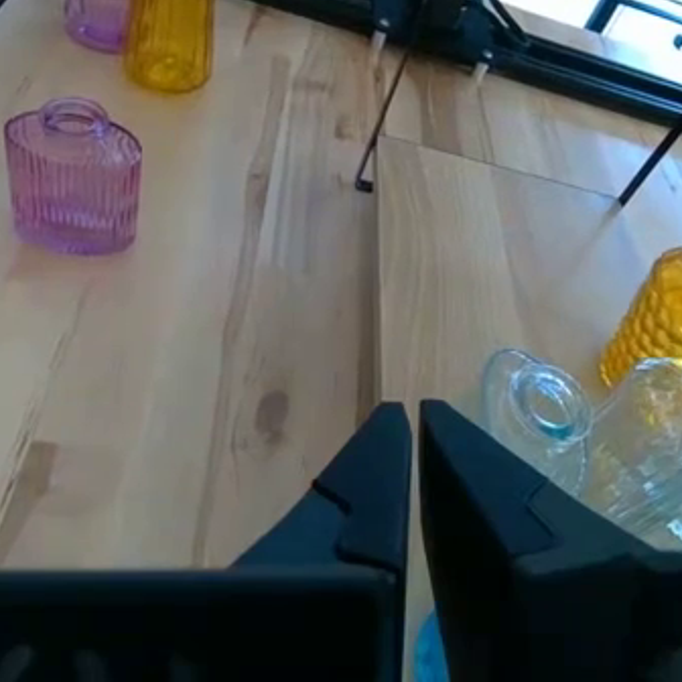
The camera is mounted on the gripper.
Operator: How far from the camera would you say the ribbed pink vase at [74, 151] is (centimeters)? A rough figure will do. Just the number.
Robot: 34
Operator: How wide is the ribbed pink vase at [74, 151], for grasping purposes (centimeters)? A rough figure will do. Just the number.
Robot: 7
